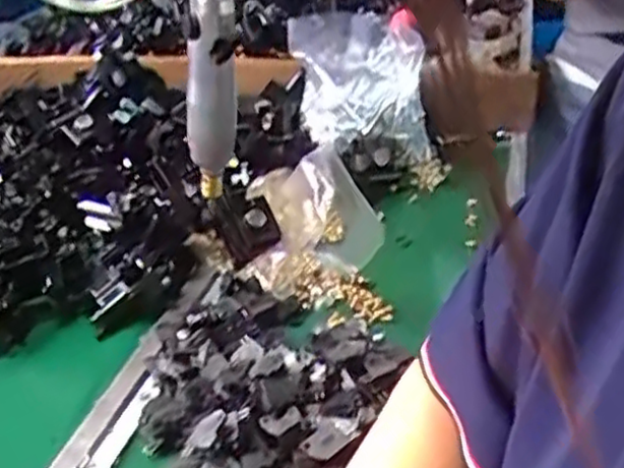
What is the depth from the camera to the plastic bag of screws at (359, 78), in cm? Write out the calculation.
Edges: (341, 11), (341, 155)
True span parallel to the image plane ≈ 18.4 cm
Span in the image = 155 - 11 = 144 px
Focal length ≈ 740 px
Distance from the camera = focal length × true span / span in the image = 740 × 18.4 / 144 = 94.6 cm
